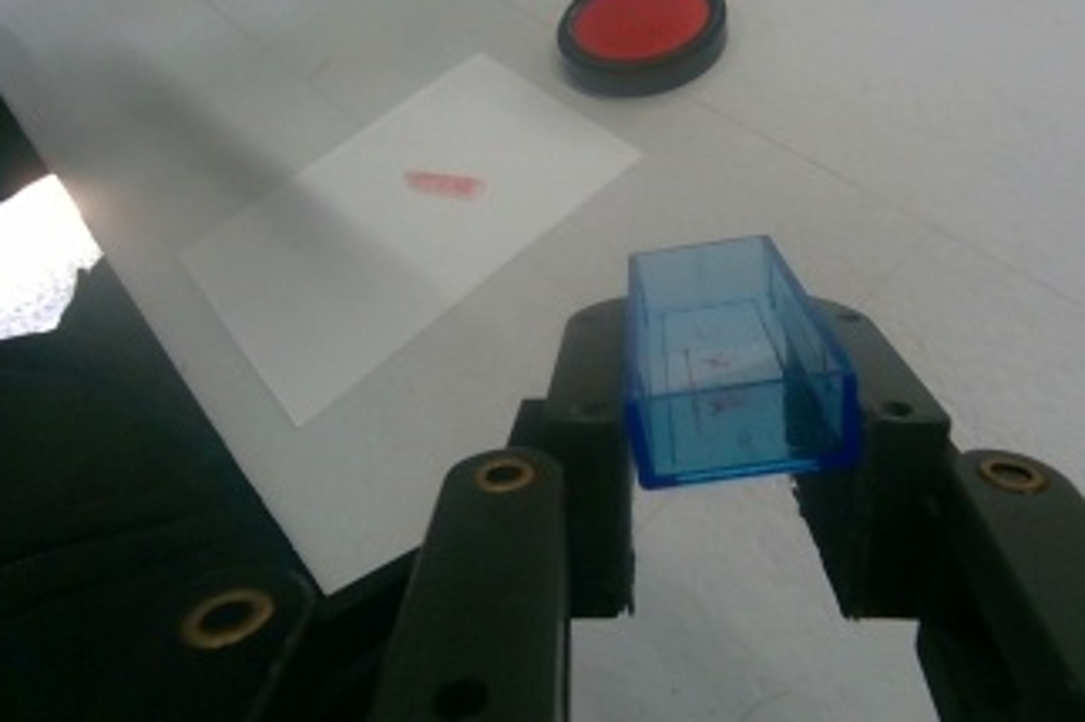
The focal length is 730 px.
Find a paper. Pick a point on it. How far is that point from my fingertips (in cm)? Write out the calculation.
Where the fingertips would meet: pixel (704, 360), depth ≈ 11.2 cm
Paper: pixel (347, 260), depth ≈ 26.1 cm
Forward = object depth - fingertip depth = 26.1 - 11.2 = 14.9 cm
Right of the fingertips ≈ -11.6 cm
Down from the fingertips ≈ -2.7 cm
Total distance = sqrt(forward^2 + right^2 + down^2) = sqrt(14.9^2 + (-11.6)^2 + (-2.7)^2) = 19.1 cm
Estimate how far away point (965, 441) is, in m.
0.189
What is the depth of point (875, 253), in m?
0.226
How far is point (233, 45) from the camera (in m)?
0.353
